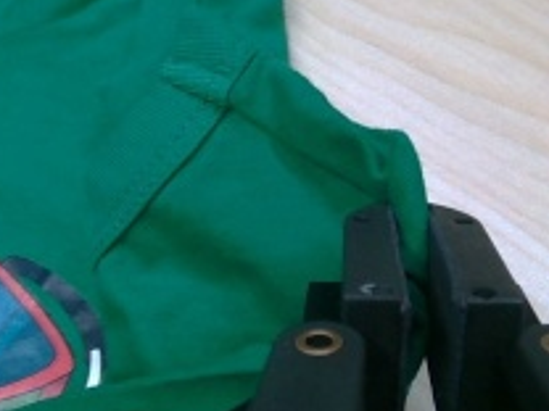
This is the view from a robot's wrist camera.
Does the spot at pixel (460, 301) appear closer to the camera than the spot at pixel (362, 35) in this picture? Return a boolean.
Answer:
True
quick q: the spot at pixel (146, 288) under 8 in from the cam? Return a boolean.
Answer:
True
How far is the spot at pixel (172, 333) located from the spot at pixel (362, 35) (inches)?
Answer:
About 4.6 in.
